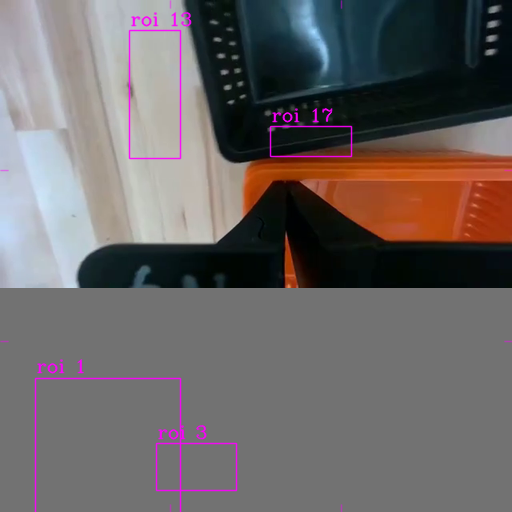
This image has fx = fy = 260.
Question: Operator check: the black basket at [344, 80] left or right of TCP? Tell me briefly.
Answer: With the gripper as reference, the black basket at [344, 80] sits to the right.

